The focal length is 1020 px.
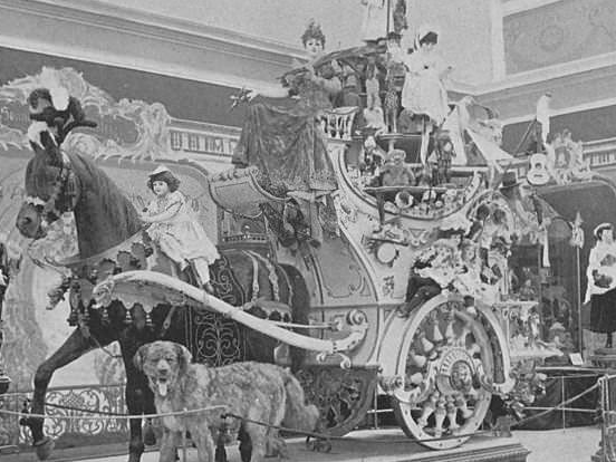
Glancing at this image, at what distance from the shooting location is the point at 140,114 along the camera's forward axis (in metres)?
9.76

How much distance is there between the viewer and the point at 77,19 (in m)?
9.31

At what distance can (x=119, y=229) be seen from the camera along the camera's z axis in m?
5.61

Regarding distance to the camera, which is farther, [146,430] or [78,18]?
[78,18]

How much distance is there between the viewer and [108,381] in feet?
31.6

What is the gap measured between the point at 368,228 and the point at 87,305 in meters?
2.06

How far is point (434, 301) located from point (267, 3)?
5044 mm

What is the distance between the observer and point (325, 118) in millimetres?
6632

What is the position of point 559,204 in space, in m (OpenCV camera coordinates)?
(3.19, -0.34, 13.24)

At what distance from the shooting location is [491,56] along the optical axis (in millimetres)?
13114

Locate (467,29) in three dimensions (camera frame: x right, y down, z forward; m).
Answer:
(1.96, -2.49, 12.72)

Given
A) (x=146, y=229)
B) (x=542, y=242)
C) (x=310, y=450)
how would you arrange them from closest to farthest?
(x=146, y=229)
(x=310, y=450)
(x=542, y=242)

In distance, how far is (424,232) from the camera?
22.9ft

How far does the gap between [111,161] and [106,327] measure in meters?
4.18

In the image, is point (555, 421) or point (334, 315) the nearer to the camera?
point (334, 315)

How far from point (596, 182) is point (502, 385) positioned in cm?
606

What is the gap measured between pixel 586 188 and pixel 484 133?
17.7 ft

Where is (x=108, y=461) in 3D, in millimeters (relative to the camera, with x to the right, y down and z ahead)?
(-1294, 1497, 6618)

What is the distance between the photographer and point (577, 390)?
11.5m

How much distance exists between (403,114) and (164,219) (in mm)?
2403

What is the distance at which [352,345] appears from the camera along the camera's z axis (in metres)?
6.56

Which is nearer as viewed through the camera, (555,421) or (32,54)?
(32,54)

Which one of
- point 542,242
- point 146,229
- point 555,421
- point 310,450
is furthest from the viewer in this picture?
point 555,421
